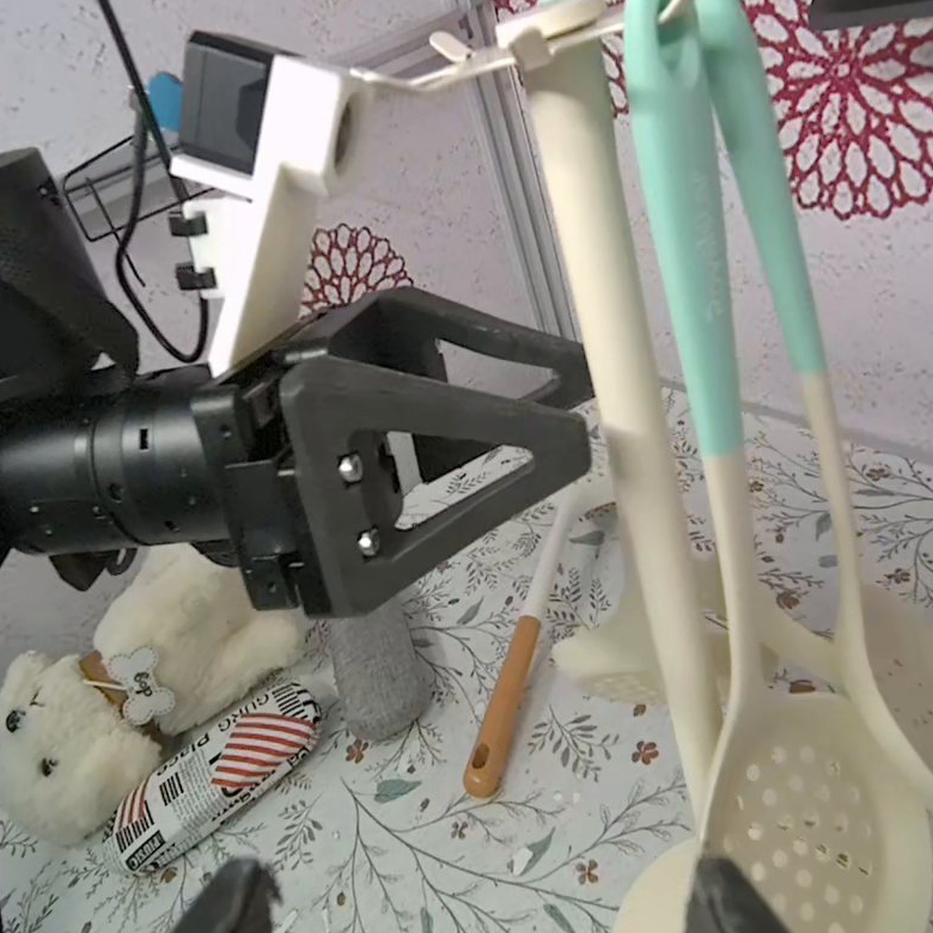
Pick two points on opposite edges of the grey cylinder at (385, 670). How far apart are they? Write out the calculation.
Physical size ~ 6.9 cm
Endpoints: (336, 685), (426, 658)
Apparent size = sqrt((426 - 336)**2 + (685 - 658)**2) = 94 px
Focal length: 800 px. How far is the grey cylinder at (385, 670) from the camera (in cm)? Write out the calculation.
Distance = focal length * physical size / apparent size = 800 * 6.9 / 94 = 58.7 cm
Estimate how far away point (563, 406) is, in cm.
28.1
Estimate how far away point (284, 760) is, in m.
0.570
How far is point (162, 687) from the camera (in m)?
0.607
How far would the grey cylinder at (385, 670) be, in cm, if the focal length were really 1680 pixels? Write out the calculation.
Distance = focal length * physical size / apparent size = 1680 * 6.9 / 94 = 123.3 cm
